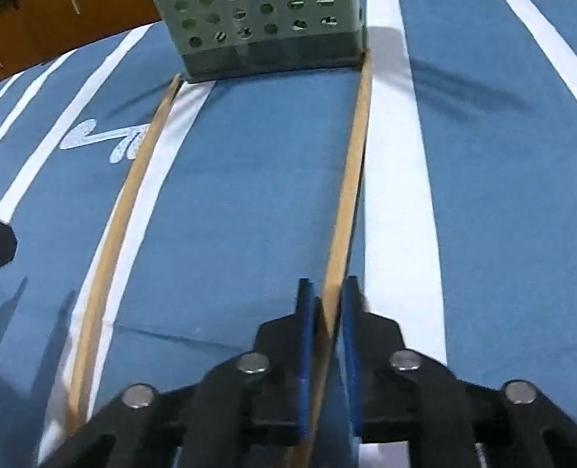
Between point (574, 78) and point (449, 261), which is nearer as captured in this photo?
point (449, 261)

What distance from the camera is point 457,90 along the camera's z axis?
18.3 centimetres

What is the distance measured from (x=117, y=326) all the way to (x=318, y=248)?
9.2 centimetres

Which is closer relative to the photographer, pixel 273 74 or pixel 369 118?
pixel 369 118

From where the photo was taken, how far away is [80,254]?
175 millimetres

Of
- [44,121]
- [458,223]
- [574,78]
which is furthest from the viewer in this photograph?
[44,121]

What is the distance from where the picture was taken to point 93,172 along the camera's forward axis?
212mm

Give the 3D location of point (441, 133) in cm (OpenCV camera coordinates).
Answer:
(7.4, -4.8, 16.7)

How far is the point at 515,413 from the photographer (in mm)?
58

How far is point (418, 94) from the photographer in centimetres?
18.8

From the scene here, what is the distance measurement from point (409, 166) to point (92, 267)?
0.523 feet

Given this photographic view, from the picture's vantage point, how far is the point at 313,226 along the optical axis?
153 mm

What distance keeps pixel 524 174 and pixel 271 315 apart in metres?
0.125

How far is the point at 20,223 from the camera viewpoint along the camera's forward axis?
0.669 feet

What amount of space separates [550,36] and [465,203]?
0.640 ft

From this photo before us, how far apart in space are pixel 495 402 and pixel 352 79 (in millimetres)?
191

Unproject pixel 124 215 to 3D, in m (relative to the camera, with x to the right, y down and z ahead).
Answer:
(-0.084, -0.008, 0.179)

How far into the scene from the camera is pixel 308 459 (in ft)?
0.337

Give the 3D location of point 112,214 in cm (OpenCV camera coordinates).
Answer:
(-9.5, -0.9, 18.6)

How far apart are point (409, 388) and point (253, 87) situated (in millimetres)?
203

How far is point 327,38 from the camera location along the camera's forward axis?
8.06 inches

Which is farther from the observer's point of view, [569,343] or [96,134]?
[96,134]

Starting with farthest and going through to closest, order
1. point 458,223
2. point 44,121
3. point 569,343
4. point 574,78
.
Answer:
point 44,121 → point 574,78 → point 458,223 → point 569,343
